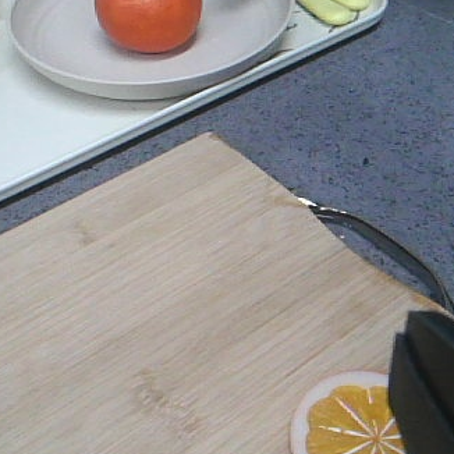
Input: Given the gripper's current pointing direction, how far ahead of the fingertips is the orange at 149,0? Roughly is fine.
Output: 351 mm
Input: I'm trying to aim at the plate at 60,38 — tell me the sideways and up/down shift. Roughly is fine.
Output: 85 mm to the left, 8 mm up
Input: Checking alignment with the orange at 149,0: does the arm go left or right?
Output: left
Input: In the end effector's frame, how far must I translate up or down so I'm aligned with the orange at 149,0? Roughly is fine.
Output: 39 mm up
